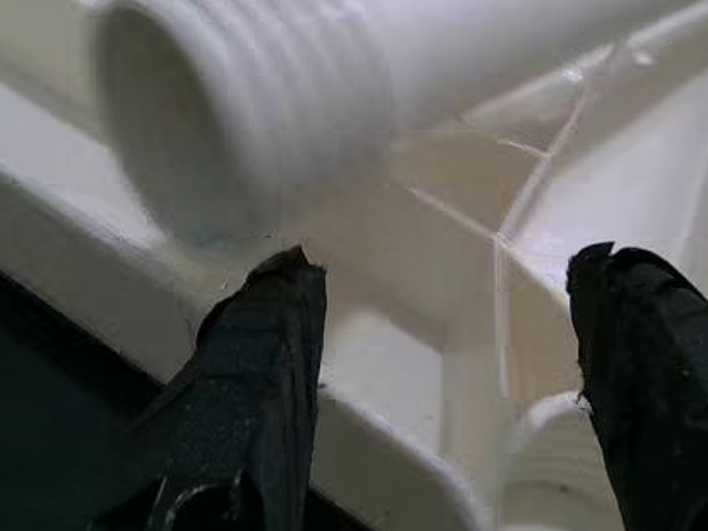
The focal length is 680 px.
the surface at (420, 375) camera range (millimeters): 142
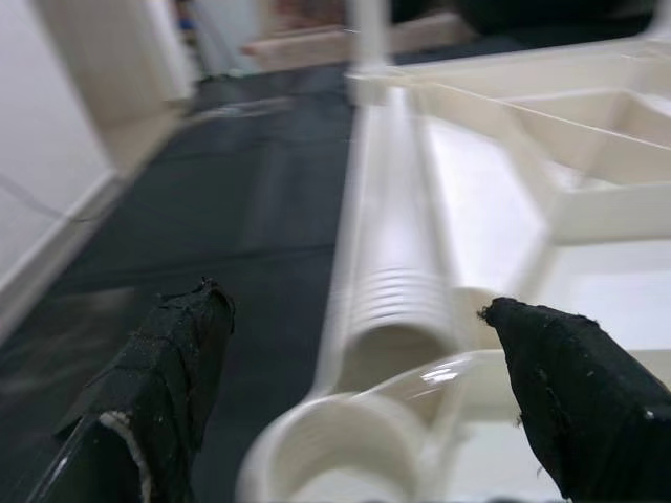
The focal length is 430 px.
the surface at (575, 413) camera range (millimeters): 72
